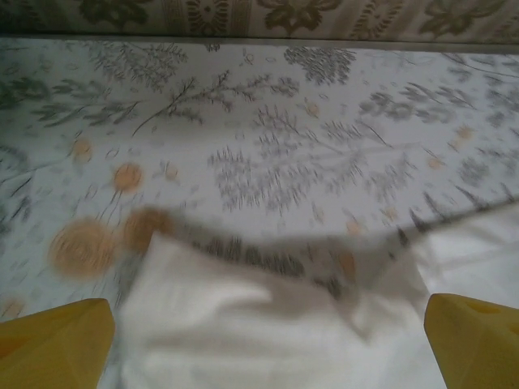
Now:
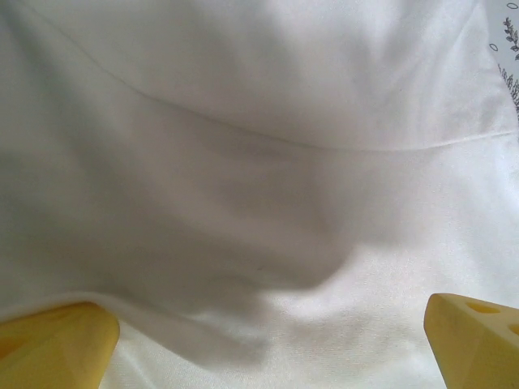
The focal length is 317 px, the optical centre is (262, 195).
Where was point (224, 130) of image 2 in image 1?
[256, 254]
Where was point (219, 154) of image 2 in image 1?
[253, 266]
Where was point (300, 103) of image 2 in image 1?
[296, 241]
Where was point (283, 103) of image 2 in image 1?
[287, 241]
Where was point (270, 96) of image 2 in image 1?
[280, 238]
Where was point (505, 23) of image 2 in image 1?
[423, 195]
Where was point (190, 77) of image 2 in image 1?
[243, 229]
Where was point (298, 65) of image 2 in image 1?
[295, 222]
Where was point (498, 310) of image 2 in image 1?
on the gripper
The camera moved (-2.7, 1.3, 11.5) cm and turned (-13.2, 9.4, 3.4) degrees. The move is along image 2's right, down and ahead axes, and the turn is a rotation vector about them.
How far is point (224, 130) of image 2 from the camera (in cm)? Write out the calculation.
Same point in image 1: (256, 254)
Lens distortion: small
Corrected for the turn = (256, 254) rotated by (13.2, -9.4, -3.4) degrees = (205, 182)
Shift in y = 182 - 130 = 52 px
Pixels from centre = 182 - 195 = -13 px
Depth = (focal length × move down - pixels from centre × move ahead) / shift = (317 × 1.3 - (-13) × 11.5) / 52 = (412.1 - (-149.5)) / 52 = 561.6 / 52 = 10.8 cm
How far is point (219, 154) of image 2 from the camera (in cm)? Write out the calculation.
Same point in image 1: (253, 266)
Lens distortion: small
Corrected for the turn = (253, 266) rotated by (13.2, -9.4, -3.4) degrees = (203, 194)
Shift in y = 194 - 154 = 40 px
Pixels from centre = 194 - 195 = -1 px
Depth = (focal length × move down - pixels from centre × move ahead) / shift = (317 × 1.3 - (-1) × 11.5) / 40 = (412.1 - (-11.5)) / 40 = 423.6 / 40 = 10.6 cm
